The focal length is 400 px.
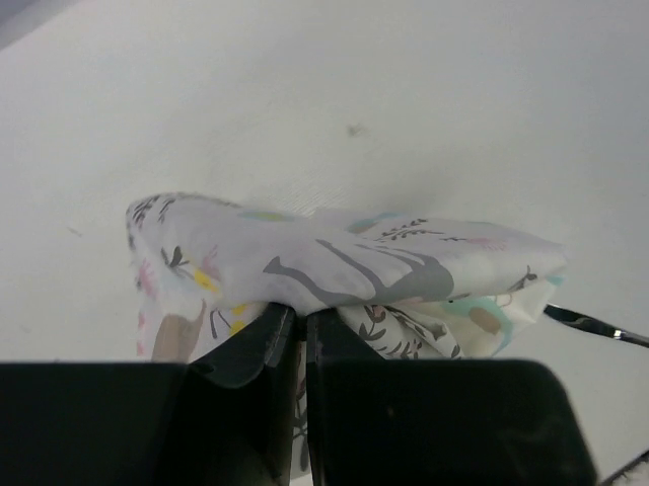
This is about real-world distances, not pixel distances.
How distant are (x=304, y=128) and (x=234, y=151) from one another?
0.244 ft

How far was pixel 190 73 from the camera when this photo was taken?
1.308 ft

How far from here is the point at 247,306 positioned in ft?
0.43

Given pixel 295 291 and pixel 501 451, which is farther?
pixel 295 291

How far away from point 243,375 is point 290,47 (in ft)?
1.33

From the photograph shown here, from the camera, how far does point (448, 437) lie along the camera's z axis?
0.03 metres

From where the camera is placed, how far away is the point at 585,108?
1.353 ft

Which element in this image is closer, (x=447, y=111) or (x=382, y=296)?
(x=382, y=296)

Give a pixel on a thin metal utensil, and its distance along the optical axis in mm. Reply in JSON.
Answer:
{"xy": [593, 326], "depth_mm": 411}

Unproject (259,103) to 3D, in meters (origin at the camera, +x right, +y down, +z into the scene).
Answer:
(-0.062, -0.148, 0.400)

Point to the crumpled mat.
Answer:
[335,263]

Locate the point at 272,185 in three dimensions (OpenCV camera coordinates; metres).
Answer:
(-0.048, -0.064, 0.400)

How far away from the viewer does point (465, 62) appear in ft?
1.34

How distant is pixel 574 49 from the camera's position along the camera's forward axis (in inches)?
16.25

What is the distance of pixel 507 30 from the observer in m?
0.41

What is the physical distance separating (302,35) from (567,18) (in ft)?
0.92

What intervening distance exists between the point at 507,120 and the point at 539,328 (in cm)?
21.8

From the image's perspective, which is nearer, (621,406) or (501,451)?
(501,451)

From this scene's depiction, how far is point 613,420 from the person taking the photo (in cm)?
40.8
